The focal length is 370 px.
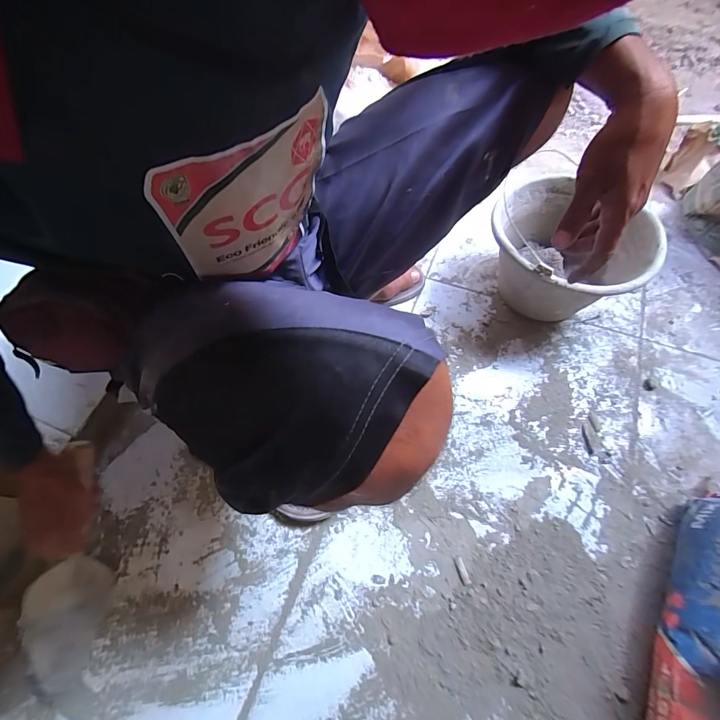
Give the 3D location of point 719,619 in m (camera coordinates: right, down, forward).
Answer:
(0.386, 0.278, 0.398)

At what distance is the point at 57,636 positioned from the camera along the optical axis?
47.0 centimetres

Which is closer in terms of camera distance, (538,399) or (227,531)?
(227,531)

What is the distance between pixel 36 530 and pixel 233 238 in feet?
1.38

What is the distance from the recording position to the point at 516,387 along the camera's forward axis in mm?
621

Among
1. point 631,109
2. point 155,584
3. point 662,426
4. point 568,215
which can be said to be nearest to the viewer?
point 631,109

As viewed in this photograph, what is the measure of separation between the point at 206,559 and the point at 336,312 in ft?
1.61

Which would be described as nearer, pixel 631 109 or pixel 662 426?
pixel 631 109

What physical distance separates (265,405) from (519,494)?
482 millimetres

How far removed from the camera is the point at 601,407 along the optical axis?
1.980 ft

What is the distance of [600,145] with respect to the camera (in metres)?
0.34

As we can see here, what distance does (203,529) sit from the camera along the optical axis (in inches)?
21.37

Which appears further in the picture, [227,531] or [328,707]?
[227,531]

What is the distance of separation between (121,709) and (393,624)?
0.34 m

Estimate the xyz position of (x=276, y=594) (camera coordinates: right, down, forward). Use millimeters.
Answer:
(-112, 316, 500)

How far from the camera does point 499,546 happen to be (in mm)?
511

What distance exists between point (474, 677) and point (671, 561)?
0.30 metres

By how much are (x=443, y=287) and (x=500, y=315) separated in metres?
0.12

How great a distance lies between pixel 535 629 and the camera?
0.46m

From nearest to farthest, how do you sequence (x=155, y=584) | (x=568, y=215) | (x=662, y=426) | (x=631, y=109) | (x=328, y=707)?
(x=631, y=109), (x=568, y=215), (x=328, y=707), (x=155, y=584), (x=662, y=426)

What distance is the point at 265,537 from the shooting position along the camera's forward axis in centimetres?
53.4

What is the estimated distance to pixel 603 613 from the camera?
46.8 centimetres

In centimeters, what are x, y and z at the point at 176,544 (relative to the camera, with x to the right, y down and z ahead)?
(-26.5, 26.7, 53.5)
